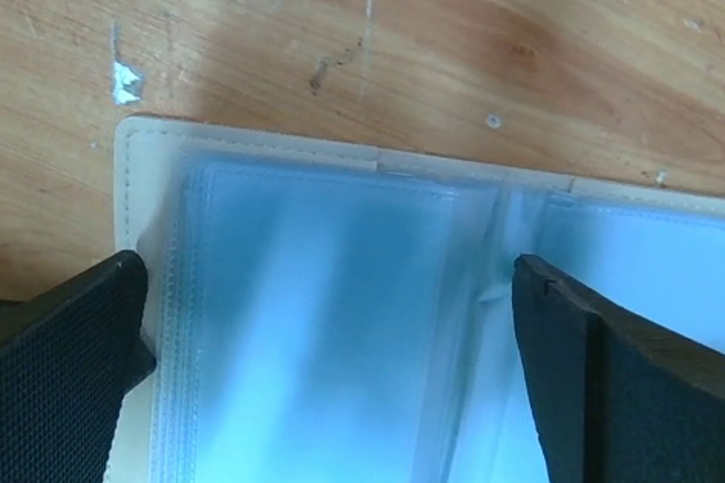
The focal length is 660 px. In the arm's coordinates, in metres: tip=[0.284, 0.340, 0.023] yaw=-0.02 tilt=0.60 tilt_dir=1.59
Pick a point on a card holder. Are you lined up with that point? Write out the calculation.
Card holder: at (325, 428)
Where the gripper would land if it went straight down: (332, 271)
Offset right in the picture ≈ -0.002 m
Offset up in the picture ≈ -0.040 m
Picture right, in the arm's axes = (cos(yaw), sin(yaw)) = (cos(-0.02), sin(-0.02)) = (1.000, -0.020)
Picture up, in the arm's axes = (-sin(yaw), cos(yaw)) = (0.020, 1.000)
Move = offset right * picture right + offset up * picture up = -0.002 * (1.000, -0.020) + (-0.040) * (0.020, 1.000) = (-0.003, -0.040) m
New position = tip + move = (0.284, 0.340) + (-0.003, -0.040) = (0.281, 0.300) m
Distance to move = sqrt((-0.003)^2 + (-0.040)^2) = 0.040 m
Lined up (within 0.02 m)? 0.040 >= 0.02, so no
